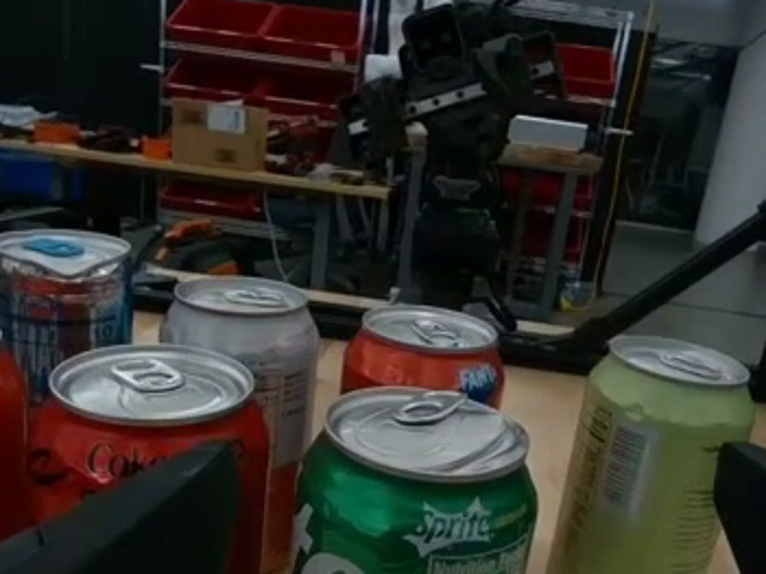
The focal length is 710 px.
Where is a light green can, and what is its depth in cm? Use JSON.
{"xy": [666, 404], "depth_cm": 27.4}
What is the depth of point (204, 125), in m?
2.685
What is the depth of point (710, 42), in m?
4.185
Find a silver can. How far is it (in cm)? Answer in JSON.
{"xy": [238, 315], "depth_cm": 27.5}
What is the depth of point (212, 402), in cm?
18.8
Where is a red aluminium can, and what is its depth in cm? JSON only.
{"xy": [420, 348], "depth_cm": 26.7}
